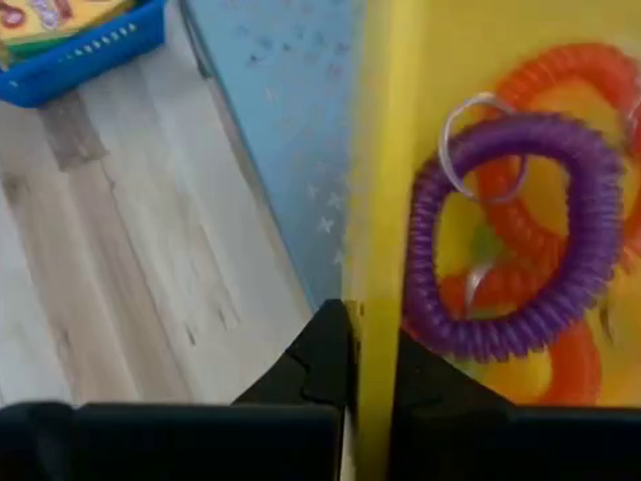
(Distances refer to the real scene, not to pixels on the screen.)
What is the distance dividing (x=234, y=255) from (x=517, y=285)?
0.238 m

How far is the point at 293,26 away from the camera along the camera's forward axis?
0.200 meters

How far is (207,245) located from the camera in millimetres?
331

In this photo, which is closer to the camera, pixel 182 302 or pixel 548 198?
pixel 548 198

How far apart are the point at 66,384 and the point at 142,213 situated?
0.136m

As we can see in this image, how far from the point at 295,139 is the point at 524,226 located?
0.334 feet

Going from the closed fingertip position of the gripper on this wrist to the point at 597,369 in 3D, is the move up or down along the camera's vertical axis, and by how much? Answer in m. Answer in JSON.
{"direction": "down", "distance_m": 0.020}

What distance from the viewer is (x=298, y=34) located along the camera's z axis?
0.654ft

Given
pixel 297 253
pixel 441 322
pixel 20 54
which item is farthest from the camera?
pixel 20 54

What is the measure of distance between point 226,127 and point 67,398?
0.236 metres

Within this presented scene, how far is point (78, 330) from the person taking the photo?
31.2 centimetres

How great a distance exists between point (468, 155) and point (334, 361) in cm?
7.6

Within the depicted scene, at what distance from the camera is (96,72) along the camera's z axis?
13.27 inches

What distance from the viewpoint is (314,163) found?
18.9 centimetres

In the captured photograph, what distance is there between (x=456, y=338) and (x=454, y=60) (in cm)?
8.0

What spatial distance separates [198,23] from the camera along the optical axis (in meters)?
0.196

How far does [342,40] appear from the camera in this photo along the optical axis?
200mm

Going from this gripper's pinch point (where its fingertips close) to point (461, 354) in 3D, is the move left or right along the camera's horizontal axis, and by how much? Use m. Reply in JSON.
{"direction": "right", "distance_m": 0.031}

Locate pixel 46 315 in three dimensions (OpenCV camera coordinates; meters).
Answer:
(-0.204, 0.056, 0.311)

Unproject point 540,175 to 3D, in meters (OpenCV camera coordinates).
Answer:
(0.065, -0.019, 0.131)

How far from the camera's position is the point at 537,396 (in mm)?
130

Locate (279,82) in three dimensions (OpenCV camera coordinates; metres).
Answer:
(-0.019, -0.071, 0.194)

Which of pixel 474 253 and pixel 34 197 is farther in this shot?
pixel 34 197

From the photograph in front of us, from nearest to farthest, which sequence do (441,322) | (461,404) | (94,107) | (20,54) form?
(461,404)
(441,322)
(20,54)
(94,107)

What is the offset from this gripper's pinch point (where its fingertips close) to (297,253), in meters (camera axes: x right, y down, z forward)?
(-0.017, -0.014, 0.074)

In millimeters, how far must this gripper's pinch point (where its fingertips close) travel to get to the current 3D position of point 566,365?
73
